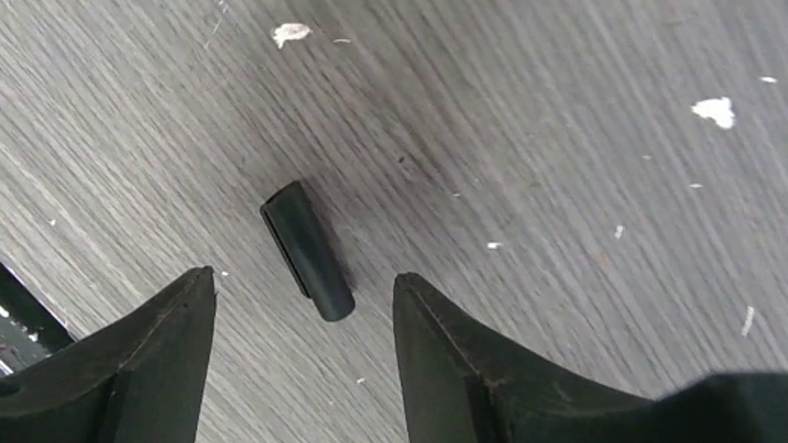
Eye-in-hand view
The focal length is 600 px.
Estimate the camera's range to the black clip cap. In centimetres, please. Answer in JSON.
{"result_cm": 16.0}
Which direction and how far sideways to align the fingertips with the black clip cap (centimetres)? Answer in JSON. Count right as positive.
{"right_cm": -0.3}
